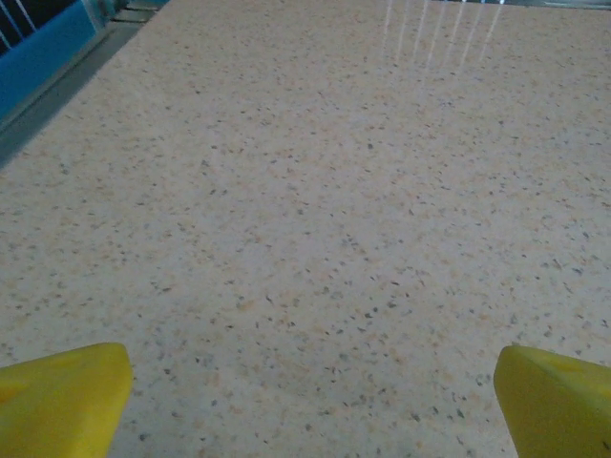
(1) Depth of the point at [490, 42] from the viewer?
Solution: The camera is separated from the point at [490, 42] by 12.9 inches.
(2) Depth check: which is nearer the camera, the point at [445, 114] or the point at [1, 190]?
Solution: Comparing the point at [445, 114] and the point at [1, 190], the smaller distance from the camera belongs to the point at [1, 190].
(3) If I'm looking through this camera, how far away is the point at [456, 37]?
Solution: The estimated depth of the point at [456, 37] from the camera is 13.1 inches.
(4) how far away is the point at [308, 218] from the camera in this shot
Solution: Along the camera's viewing axis, the point at [308, 218] is 8.0 inches out.
(5) The point at [502, 301] is how far from the camera?
Solution: In this image, the depth of the point at [502, 301] is roughly 6.7 inches.
